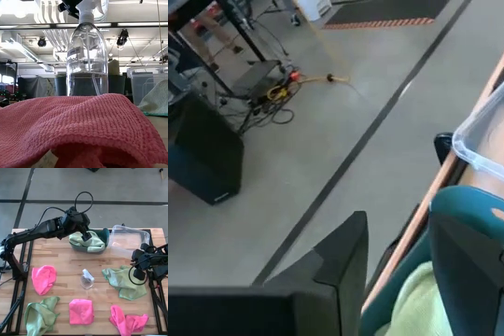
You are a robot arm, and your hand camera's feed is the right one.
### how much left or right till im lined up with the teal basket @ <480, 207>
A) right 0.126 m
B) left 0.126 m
A

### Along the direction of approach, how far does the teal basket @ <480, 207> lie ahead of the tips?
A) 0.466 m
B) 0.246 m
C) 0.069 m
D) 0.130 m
B

